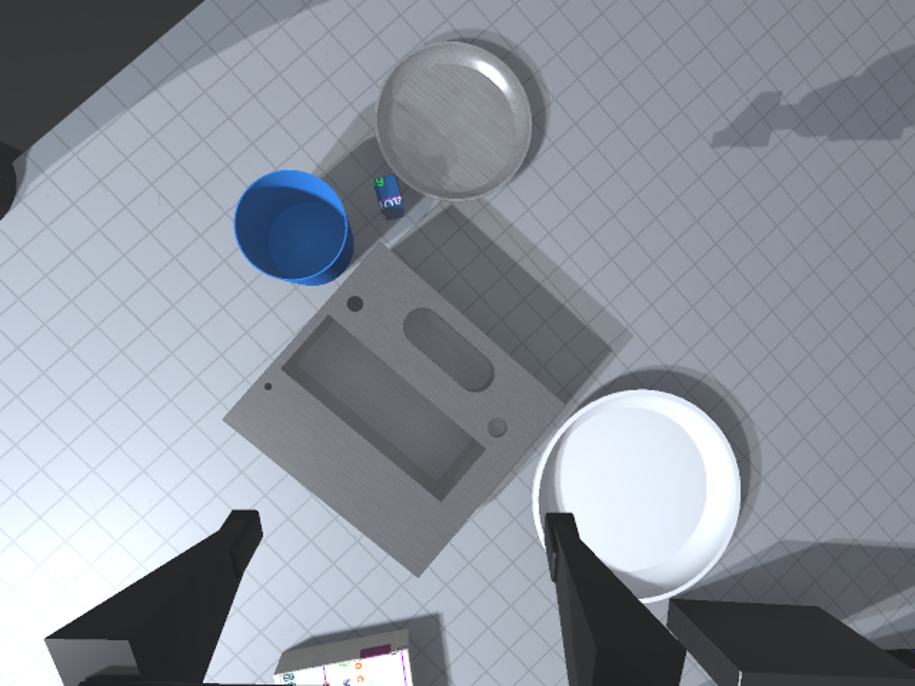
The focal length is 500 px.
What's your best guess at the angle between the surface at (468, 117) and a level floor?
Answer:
0°.
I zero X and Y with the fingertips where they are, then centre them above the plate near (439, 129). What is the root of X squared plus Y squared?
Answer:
23.8 cm.
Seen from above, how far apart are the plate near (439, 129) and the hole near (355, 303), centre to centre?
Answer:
18.0 cm.
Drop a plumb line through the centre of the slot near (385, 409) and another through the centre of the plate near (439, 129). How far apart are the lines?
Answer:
24.9 cm.
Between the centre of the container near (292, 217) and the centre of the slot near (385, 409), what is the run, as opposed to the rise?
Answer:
15.4 cm.
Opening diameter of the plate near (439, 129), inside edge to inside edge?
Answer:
13.3 cm.
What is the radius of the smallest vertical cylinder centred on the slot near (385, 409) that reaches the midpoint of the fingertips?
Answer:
1.7 cm.
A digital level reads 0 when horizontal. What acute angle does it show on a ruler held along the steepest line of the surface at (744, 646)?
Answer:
90°.
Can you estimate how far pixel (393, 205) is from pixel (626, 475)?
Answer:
32.5 cm.
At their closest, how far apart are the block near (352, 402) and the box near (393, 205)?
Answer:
2.9 cm.
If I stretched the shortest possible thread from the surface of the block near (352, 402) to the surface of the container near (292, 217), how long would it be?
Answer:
1.3 cm.
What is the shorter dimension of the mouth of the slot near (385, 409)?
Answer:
5.5 cm.
